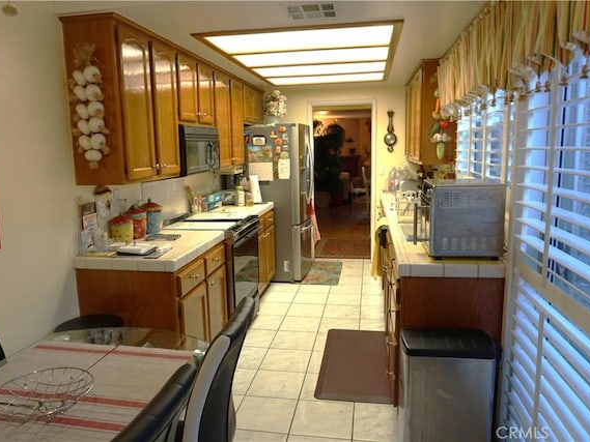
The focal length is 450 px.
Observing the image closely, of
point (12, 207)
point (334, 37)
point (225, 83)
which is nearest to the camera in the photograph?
point (12, 207)

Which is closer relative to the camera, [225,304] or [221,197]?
[225,304]

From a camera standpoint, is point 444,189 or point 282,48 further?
point 282,48

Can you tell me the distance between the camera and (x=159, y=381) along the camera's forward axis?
1523 millimetres

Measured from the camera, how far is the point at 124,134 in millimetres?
2591

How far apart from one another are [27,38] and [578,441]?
115 inches

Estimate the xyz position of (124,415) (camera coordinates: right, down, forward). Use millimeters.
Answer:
(-498, 571, 1318)

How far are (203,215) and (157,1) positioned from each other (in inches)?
85.3

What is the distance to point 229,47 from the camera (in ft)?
10.7

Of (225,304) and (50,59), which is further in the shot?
(225,304)

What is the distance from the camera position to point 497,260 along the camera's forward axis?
2.33 m

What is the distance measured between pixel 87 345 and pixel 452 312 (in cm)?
172

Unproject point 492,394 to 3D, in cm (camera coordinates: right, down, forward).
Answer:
(89, 79, 207)

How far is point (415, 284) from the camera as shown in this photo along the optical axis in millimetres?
2318

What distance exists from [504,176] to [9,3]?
8.44ft

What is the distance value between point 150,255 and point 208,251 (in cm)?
52

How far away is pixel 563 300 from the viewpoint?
1.58m

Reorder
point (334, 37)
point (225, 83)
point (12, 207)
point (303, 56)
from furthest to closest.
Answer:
1. point (225, 83)
2. point (303, 56)
3. point (334, 37)
4. point (12, 207)

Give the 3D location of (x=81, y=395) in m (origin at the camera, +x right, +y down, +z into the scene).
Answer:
(-0.68, 0.55, 1.42)

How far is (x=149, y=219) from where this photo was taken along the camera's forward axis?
328 cm

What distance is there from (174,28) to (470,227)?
6.89 feet

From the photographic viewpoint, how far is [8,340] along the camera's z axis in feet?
7.11

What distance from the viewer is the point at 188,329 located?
9.10ft
